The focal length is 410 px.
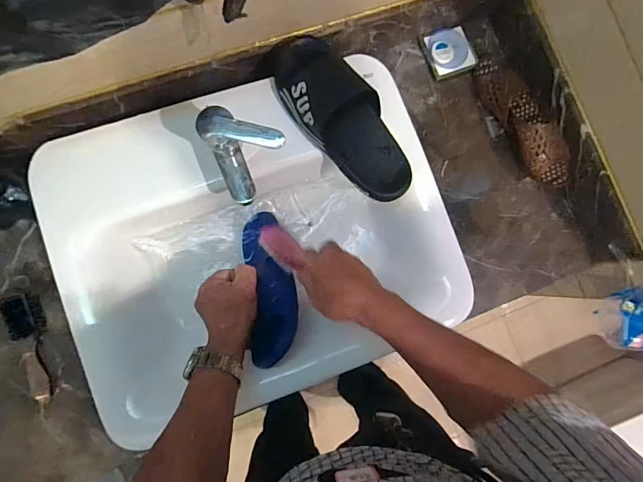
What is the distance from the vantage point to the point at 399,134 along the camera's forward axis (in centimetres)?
63.2

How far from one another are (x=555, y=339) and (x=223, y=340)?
124.6 cm

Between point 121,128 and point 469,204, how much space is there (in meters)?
0.579

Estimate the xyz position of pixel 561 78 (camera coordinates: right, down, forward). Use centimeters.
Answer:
(40.1, -27.1, 65.9)

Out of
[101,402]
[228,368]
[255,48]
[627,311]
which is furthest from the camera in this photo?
[627,311]

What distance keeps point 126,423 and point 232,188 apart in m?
0.327

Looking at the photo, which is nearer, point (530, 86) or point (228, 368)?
point (228, 368)

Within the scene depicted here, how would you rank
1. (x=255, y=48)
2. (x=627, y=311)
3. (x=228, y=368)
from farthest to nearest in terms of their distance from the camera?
(x=627, y=311) > (x=255, y=48) > (x=228, y=368)

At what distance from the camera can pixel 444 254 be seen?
62.5 centimetres

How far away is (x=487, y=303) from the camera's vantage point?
70.4 centimetres

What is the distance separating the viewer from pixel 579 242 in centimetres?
72.7

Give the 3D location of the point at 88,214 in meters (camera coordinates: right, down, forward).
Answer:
(-0.328, -0.038, 0.607)

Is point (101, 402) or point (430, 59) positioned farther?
point (430, 59)

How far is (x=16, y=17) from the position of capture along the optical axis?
0.364 m

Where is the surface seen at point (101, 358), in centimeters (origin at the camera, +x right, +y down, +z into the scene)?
(-28.9, 15.6, 56.4)

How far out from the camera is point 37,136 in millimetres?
629

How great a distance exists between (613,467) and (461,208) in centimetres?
50.2

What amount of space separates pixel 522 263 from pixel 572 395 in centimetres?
100.1

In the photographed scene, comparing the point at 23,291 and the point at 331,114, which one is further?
the point at 23,291

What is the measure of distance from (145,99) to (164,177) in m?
0.117

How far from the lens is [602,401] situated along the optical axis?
1.367m

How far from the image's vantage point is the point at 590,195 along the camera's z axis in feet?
2.229

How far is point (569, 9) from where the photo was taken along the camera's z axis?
0.663 meters
